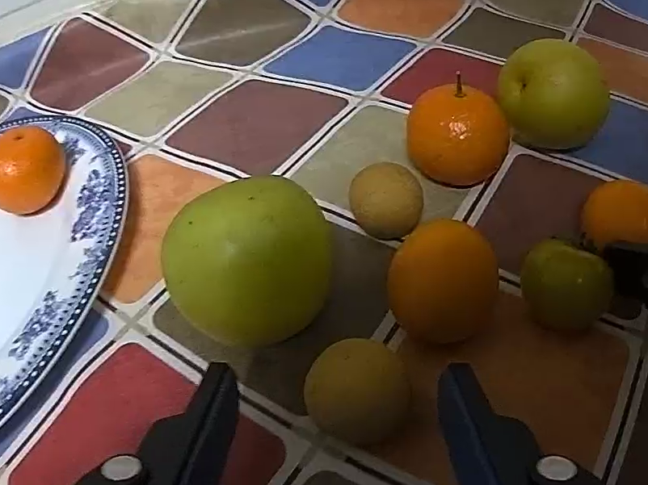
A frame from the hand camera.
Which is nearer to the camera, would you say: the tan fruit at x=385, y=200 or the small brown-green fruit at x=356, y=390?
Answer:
Of the tan fruit at x=385, y=200 and the small brown-green fruit at x=356, y=390, nearest the camera position is the small brown-green fruit.
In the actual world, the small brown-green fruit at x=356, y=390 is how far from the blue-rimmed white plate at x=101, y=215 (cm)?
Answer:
The estimated distance from the blue-rimmed white plate at x=101, y=215 to the small brown-green fruit at x=356, y=390 is 12.6 centimeters.
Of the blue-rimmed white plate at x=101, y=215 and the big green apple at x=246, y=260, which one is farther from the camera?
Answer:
For the big green apple at x=246, y=260 versus the blue-rimmed white plate at x=101, y=215, the deeper object is the blue-rimmed white plate.
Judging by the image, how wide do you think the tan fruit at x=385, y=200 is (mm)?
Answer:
From the image, the width of the tan fruit at x=385, y=200 is estimated at 26 millimeters.
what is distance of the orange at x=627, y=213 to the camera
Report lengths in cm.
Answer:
The orange at x=627, y=213 is at a depth of 14.4 centimeters.
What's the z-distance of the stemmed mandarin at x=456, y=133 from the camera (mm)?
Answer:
The distance from the camera to the stemmed mandarin at x=456, y=133 is 174 millimeters.
